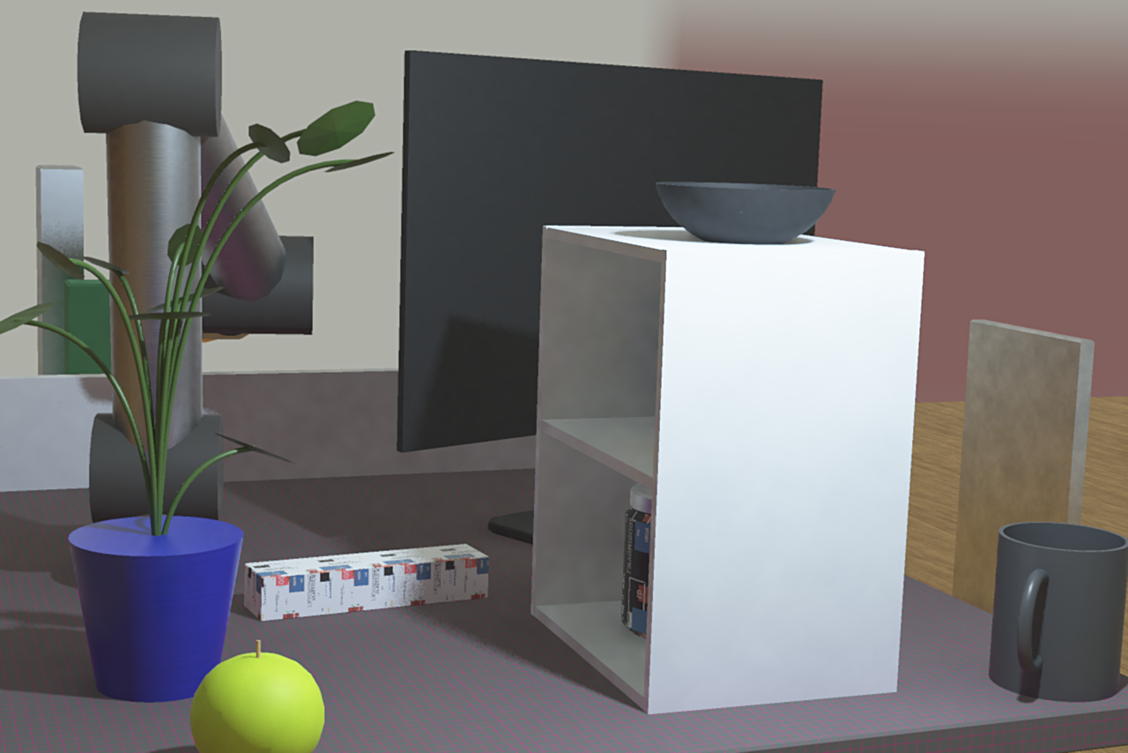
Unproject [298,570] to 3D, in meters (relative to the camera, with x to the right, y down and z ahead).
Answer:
(-0.208, 0.151, 1.340)

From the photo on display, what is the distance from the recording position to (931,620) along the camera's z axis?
4.550 feet

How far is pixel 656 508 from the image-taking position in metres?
1.12

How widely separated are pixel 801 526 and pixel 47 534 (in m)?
0.76

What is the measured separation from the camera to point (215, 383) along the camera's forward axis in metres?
1.81

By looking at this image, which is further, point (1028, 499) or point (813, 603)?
point (1028, 499)

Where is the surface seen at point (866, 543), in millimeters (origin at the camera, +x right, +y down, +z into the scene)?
(208, 115, 1177)

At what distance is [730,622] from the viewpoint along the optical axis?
115.0 cm

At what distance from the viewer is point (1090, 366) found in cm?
342.3

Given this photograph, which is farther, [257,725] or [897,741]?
[897,741]

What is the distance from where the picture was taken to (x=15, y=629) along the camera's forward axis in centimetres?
127.9

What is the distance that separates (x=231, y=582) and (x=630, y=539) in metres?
0.30

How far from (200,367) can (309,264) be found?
0.21 meters

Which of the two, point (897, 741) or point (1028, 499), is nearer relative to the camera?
point (897, 741)

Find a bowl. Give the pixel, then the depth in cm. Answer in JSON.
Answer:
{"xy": [745, 210], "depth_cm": 115.0}

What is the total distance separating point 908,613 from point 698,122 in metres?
0.53

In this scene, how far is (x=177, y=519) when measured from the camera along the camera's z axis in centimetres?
120.1

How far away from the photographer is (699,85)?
5.435ft
